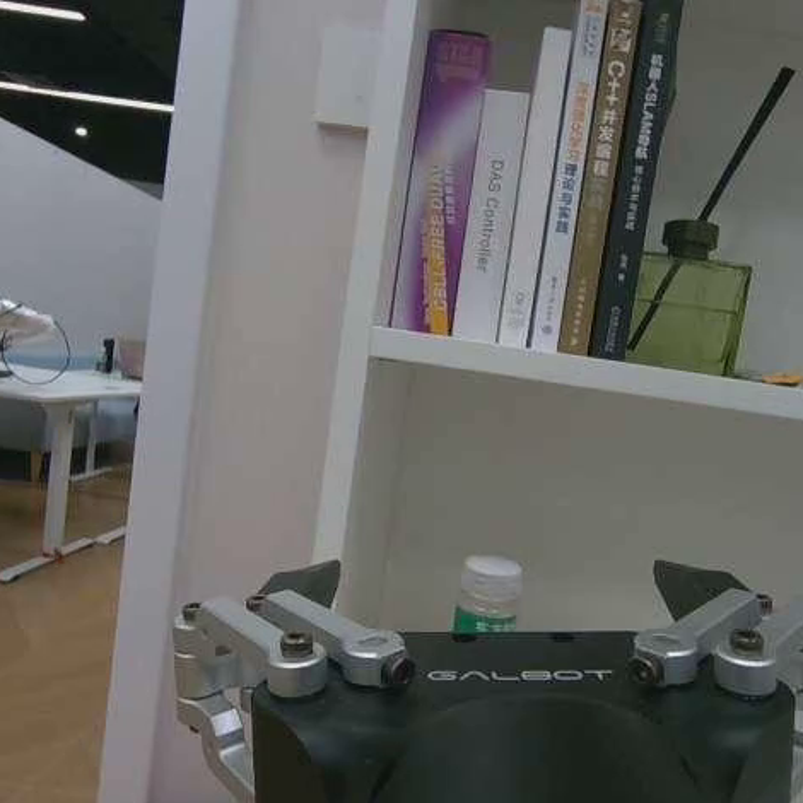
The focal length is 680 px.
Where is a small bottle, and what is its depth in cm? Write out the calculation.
Location: (489, 597)
Edges: (459, 592), (518, 600)
Size in pixels = sqrt((518 - 459)**2 + (600 - 592)**2) = 60 px
Actual size ~ 3.9 cm
Depth = focal length * actual size / size in pixels = 680 * 3.9 / 60 = 44.2 cm
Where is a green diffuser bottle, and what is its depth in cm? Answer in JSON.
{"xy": [691, 294], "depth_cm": 50.3}
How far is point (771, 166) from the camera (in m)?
0.613
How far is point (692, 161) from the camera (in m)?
0.616
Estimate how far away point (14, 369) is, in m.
2.952
